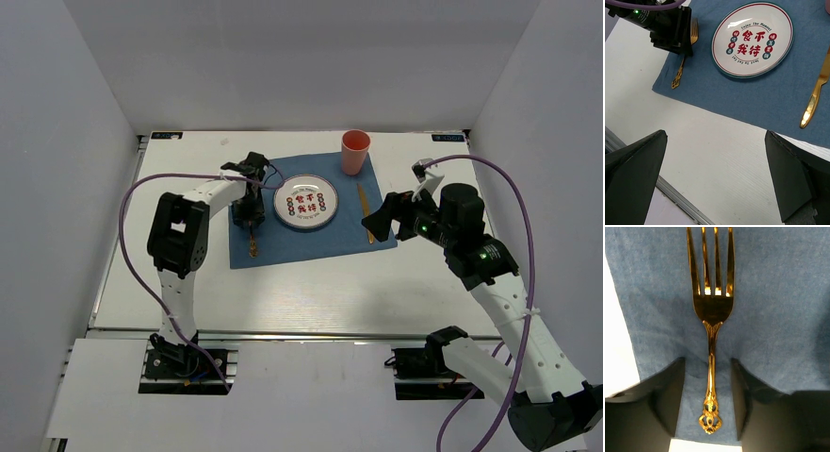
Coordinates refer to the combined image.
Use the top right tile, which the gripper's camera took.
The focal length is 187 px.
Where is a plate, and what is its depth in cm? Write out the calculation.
Pixel: (751, 70)
Edges: (713, 57), (792, 22)
Apparent size = sqrt((792 - 713)**2 + (57 - 22)**2) = 86 px
Real size ~ 19.6 cm
Distance from the camera = focal length * real size / apparent size = 187 * 19.6 / 86 = 42.6 cm
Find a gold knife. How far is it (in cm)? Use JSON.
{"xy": [820, 82], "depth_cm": 36.7}
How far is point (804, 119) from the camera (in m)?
0.362
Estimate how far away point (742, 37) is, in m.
0.460
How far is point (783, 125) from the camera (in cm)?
37.5
